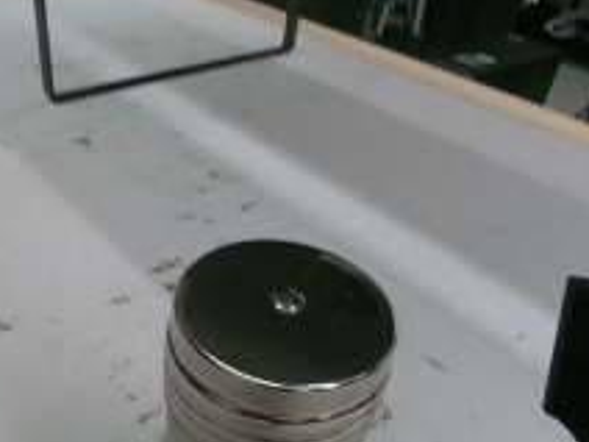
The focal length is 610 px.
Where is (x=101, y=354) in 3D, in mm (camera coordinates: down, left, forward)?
(44, 64, 193)

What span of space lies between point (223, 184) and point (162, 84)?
0.435 feet

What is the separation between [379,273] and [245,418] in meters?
0.16

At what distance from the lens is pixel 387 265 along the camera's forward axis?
25.8cm

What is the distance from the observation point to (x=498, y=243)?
28.5 centimetres

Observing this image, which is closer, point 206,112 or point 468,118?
point 206,112

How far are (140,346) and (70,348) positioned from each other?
0.92 inches

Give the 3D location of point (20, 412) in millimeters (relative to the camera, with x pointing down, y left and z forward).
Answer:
(58, 82, 169)

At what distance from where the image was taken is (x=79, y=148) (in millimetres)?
308

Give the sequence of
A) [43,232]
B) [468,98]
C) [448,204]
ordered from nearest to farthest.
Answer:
1. [43,232]
2. [448,204]
3. [468,98]

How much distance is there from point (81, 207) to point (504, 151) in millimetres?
238

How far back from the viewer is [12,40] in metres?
0.43

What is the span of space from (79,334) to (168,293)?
3.8 centimetres

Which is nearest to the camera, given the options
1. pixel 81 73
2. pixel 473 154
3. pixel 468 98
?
pixel 473 154

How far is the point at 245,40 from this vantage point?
19.25 inches

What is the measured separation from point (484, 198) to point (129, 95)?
0.703ft

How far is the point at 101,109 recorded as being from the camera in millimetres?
351

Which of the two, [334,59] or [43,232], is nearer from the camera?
[43,232]

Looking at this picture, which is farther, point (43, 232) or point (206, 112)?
point (206, 112)

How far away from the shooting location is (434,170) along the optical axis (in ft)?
1.10

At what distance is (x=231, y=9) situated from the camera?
1.822 ft

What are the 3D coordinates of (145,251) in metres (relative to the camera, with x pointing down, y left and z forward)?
(0.012, 0.061, 0.243)

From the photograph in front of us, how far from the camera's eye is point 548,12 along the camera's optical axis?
3.06 metres
